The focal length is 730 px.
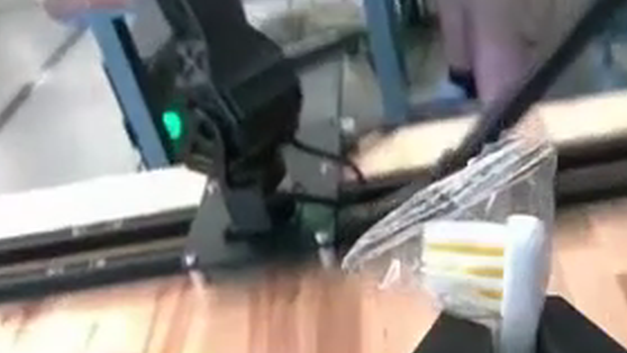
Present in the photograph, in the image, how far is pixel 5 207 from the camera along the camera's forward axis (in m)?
0.797

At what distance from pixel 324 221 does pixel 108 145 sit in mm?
2518

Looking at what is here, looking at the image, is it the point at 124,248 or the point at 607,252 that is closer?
the point at 607,252

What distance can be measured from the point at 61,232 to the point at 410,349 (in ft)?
1.215

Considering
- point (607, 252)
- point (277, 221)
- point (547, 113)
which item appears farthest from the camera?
point (547, 113)

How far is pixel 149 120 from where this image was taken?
1.756 m

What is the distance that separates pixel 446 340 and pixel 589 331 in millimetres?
18

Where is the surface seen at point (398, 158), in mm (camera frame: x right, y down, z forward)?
(86, -17, 715)

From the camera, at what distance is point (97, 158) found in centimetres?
293.3

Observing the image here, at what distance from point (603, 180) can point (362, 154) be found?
0.250 meters

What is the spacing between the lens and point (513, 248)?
94mm

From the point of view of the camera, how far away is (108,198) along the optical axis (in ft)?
2.508

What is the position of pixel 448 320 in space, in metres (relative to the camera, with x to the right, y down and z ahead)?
(0.018, 0.019, 0.093)

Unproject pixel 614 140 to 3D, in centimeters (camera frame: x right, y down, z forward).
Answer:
(27.0, -3.3, 62.2)

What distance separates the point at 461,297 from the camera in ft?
0.316

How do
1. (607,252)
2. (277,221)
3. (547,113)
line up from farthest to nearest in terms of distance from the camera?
(547,113) > (277,221) > (607,252)

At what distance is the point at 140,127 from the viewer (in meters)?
1.771

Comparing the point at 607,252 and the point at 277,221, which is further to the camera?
the point at 277,221

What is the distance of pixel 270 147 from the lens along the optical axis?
23.49 inches

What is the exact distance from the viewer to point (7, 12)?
197.27 inches

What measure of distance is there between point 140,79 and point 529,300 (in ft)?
5.607

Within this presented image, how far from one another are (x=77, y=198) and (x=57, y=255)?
99 mm
